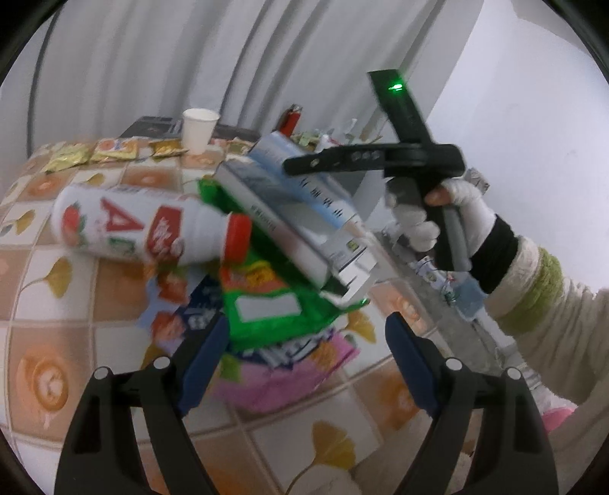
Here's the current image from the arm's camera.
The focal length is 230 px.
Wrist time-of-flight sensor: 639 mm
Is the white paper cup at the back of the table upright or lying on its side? Upright
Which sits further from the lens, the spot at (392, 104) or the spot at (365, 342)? The spot at (365, 342)
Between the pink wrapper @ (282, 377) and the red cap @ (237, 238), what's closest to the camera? The pink wrapper
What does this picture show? A wrist-camera view of a table with a tiled-pattern cover holding a white bottle, colourful packets, boxes and a paper cup, while a gloved hand holds a black gripper device on the right.
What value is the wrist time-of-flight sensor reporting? 639 mm
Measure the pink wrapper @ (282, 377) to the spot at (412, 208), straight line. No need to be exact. 18 cm
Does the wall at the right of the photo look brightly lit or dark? Brightly lit
